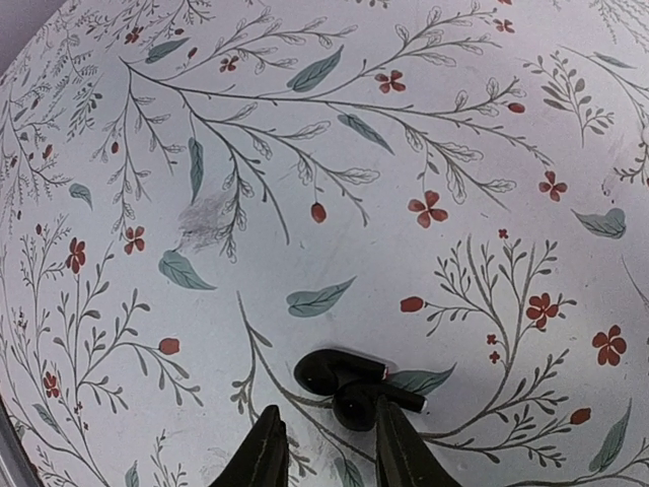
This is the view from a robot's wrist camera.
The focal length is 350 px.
Query: Checking: how far is pixel (257, 287) from my camera right now? Use a full sentence.
Result: In this image, the depth of pixel (257, 287) is roughly 13.1 cm.
Query: How far off is pixel (515, 300) from whoever took this picture? Use a full sentence.
Result: Seen from the camera, pixel (515, 300) lies at a depth of 11.2 cm.
Query: How far away from the viewer does pixel (554, 145) sit? Tell me briefly.
Result: By my estimate, pixel (554, 145) is 12.1 cm from the camera.
Query: Give me the range from the camera to pixel (452, 328). Use a full sentence.
Result: Relative to the camera, pixel (452, 328) sits at a depth of 11.4 cm.
Query: Farther one, pixel (274, 234) or pixel (243, 62)? Use a full sentence.
Result: Of the two, pixel (274, 234) and pixel (243, 62), the farther is pixel (243, 62).
Query: How far is pixel (554, 145) from pixel (448, 465)? Use a full sentence.
Result: The vector from pixel (554, 145) to pixel (448, 465) has a length of 13.4 cm.
Query: Guess how far pixel (448, 465) is from the lens. Tell me briefly.
Result: From the lens, pixel (448, 465) is about 10.2 cm away.
